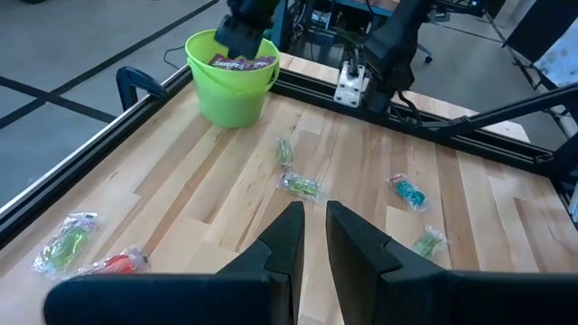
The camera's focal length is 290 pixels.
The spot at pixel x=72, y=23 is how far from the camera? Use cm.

249.1 cm

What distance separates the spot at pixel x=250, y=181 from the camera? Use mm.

428 mm

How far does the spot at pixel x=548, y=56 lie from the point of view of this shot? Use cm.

312.7 cm

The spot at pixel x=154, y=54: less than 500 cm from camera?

yes

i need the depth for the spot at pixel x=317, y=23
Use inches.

100.8 in

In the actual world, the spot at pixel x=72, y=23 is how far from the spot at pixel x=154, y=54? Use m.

0.848 m

